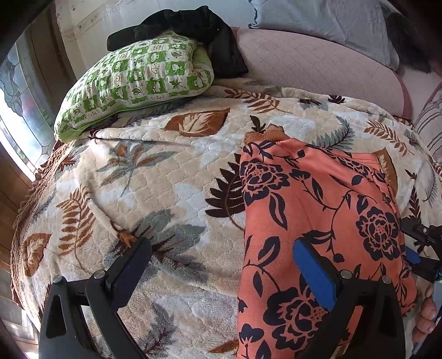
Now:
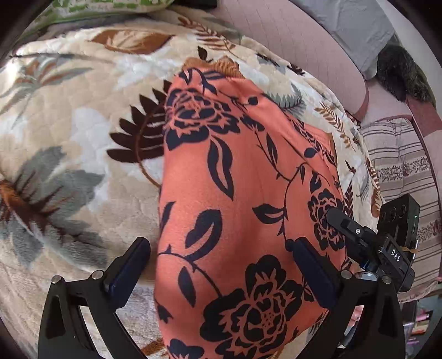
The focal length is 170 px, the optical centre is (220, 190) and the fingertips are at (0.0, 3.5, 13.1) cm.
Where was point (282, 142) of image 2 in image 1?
[328, 180]
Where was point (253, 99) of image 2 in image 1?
[301, 152]
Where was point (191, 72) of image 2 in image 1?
[251, 146]
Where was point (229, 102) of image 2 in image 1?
[282, 161]
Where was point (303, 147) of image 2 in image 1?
[349, 176]
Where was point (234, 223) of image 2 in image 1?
[288, 244]
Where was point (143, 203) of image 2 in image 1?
[234, 242]
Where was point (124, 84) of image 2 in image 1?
[206, 162]
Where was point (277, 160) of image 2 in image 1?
[323, 196]
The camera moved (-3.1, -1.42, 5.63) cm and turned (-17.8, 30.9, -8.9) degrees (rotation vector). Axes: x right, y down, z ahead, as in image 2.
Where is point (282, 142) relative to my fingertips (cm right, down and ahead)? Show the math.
Same point in image 1: (328, 180)
Lens distortion: too large to triangulate
Depth: about 14.8 cm
Right of the camera: about 5.9 cm
Down from the camera: about -4.5 cm
Offset = (right, down, depth) - fingertips = (5.9, -4.5, 14.8) - (0.0, 3.5, 13.1) = (5.9, -8.0, 1.7) cm
Would the fingertips close on that exact spot? no
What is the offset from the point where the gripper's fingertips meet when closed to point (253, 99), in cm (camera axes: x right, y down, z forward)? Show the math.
Same point in image 1: (301, 152)
Lens distortion: too large to triangulate
Depth: about 16.0 cm
Right of the camera: about 3.5 cm
Down from the camera: about -9.7 cm
Offset = (right, down, depth) - fingertips = (3.5, -9.7, 16.0) - (0.0, 3.5, 13.1) = (3.5, -13.2, 2.9) cm
Would the fingertips close on that exact spot? no
